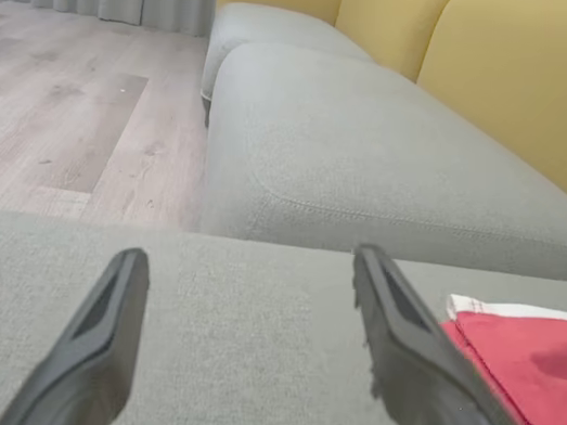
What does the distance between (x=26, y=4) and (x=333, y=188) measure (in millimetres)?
3466

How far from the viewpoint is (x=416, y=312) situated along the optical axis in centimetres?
8.6

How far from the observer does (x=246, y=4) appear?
2617 millimetres

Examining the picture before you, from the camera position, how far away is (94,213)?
1165 mm

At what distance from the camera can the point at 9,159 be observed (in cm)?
129.8

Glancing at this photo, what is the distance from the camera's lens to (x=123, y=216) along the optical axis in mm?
1178

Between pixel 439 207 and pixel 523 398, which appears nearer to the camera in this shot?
pixel 523 398

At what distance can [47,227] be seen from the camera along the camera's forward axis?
404mm

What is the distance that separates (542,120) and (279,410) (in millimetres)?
974

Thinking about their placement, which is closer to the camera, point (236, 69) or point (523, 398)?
point (523, 398)

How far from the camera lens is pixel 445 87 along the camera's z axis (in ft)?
4.891

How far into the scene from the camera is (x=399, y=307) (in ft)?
0.293

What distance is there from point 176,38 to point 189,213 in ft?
7.710

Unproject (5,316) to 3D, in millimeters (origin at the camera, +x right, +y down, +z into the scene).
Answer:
(-161, 60, 296)

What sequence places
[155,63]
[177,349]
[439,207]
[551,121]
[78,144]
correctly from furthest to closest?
[155,63] > [78,144] > [551,121] > [439,207] > [177,349]

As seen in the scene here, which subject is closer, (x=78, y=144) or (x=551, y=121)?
(x=551, y=121)

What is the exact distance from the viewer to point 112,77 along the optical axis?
7.248 feet

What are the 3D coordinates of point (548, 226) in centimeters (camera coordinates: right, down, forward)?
(35.5, 1.8, 73.4)

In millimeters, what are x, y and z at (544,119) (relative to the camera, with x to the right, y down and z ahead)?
(502, -179, 1053)

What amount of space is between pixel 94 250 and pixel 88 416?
0.333 m

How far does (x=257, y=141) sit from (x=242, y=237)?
7.34 inches

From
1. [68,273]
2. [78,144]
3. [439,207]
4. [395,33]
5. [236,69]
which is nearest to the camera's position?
[68,273]

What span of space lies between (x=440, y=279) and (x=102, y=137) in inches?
52.59
